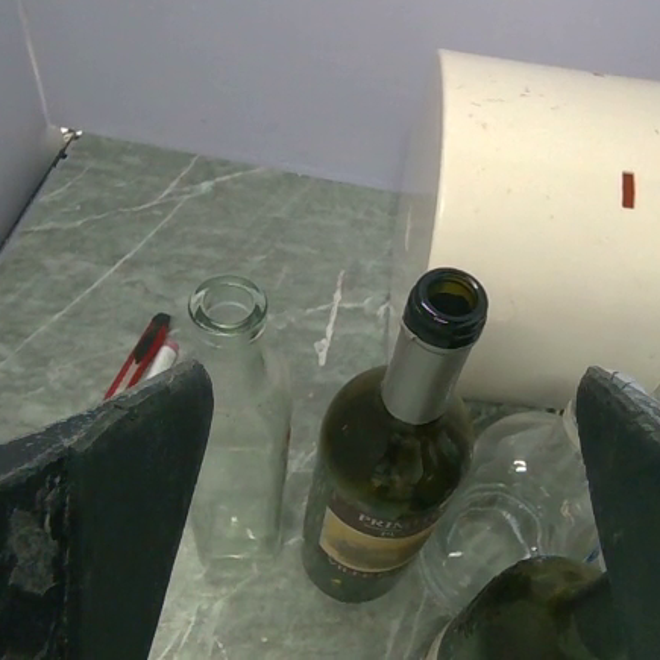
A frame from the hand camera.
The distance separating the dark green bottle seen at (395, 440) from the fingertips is 14.4 centimeters.
